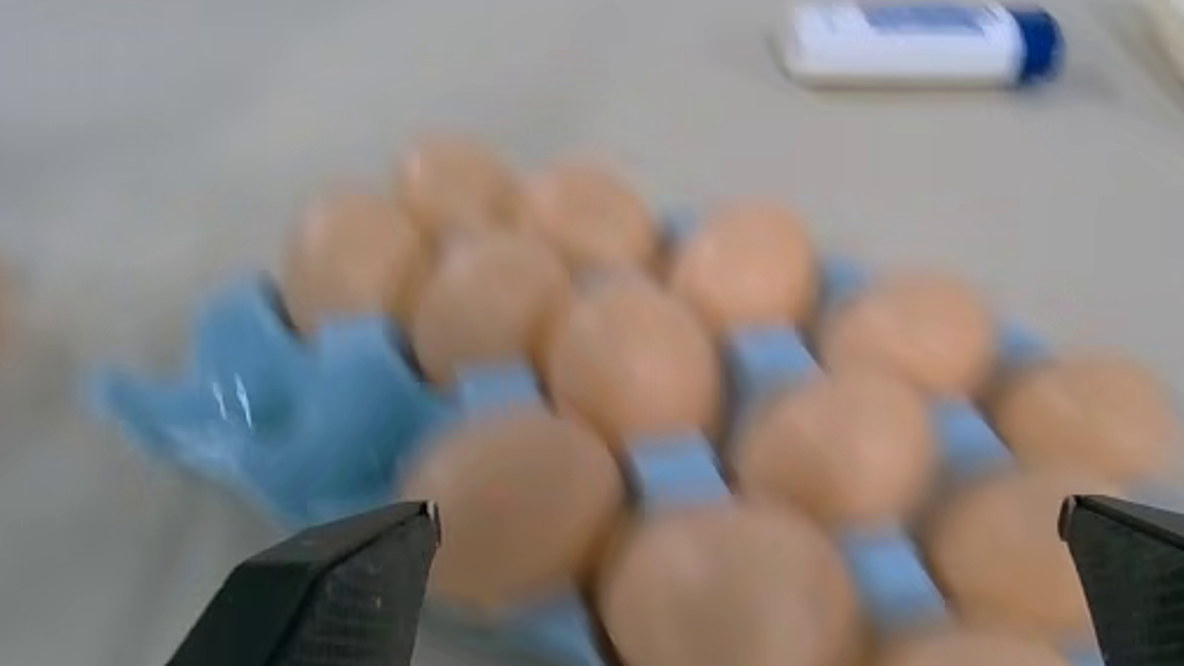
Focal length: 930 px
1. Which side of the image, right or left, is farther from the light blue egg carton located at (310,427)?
Right
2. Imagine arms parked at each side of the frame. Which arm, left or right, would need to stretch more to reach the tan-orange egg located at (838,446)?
Left
